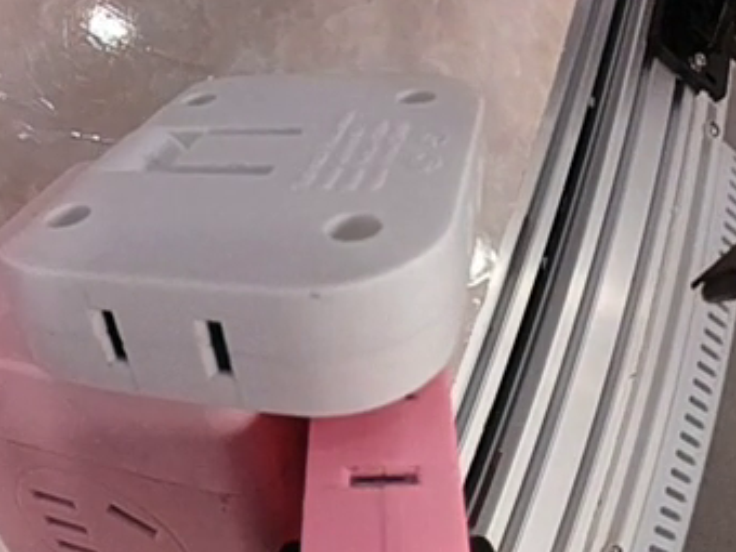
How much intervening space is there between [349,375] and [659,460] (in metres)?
0.35

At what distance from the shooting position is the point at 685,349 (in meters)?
0.41

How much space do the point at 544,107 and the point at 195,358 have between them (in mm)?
357

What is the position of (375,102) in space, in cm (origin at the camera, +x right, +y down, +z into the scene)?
(0.1, -2.5, 11.0)

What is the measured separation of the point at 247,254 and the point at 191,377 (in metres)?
0.02

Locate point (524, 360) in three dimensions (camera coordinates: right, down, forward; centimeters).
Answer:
(7.5, 4.1, 36.4)

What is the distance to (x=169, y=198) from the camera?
89 millimetres

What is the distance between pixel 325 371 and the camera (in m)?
0.08

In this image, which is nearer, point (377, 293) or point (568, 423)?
point (377, 293)

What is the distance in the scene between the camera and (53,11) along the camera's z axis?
0.29m

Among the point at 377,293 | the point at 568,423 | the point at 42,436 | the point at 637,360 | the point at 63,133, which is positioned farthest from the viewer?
the point at 637,360

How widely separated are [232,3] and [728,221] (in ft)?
1.08

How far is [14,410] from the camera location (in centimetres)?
9.8

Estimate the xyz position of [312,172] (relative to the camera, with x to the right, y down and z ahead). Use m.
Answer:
(-0.007, -0.013, 0.092)

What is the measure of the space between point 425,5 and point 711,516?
1.066 feet

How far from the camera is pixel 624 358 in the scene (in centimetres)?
38.9

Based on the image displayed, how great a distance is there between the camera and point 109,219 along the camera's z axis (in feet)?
0.28

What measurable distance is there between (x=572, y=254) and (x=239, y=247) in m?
0.33

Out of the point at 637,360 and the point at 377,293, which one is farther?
the point at 637,360

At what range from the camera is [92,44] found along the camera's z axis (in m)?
0.30

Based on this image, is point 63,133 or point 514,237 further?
point 514,237

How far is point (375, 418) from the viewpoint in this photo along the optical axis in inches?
3.32

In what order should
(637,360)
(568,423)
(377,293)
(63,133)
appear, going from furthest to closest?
(637,360), (568,423), (63,133), (377,293)
